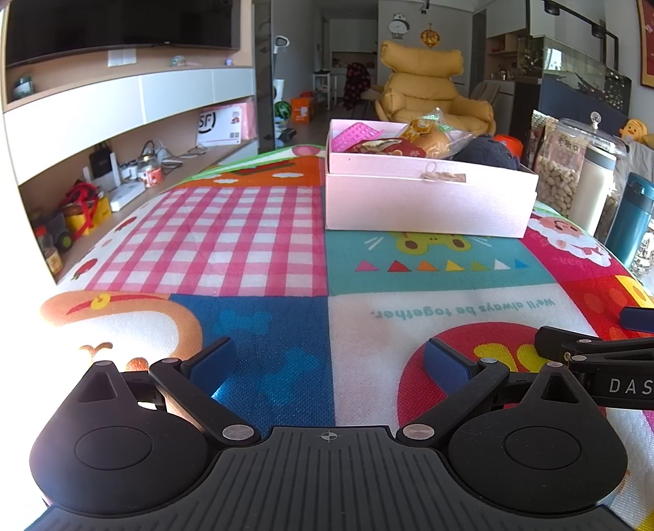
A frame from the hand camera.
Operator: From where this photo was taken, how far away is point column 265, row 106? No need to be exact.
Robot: about 205 cm
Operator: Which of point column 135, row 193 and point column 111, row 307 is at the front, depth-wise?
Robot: point column 111, row 307
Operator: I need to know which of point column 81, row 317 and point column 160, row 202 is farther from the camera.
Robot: point column 160, row 202
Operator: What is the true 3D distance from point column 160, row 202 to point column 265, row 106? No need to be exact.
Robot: about 210 cm
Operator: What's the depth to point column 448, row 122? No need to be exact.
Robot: about 154 cm
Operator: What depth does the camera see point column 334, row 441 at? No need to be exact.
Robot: about 6 cm
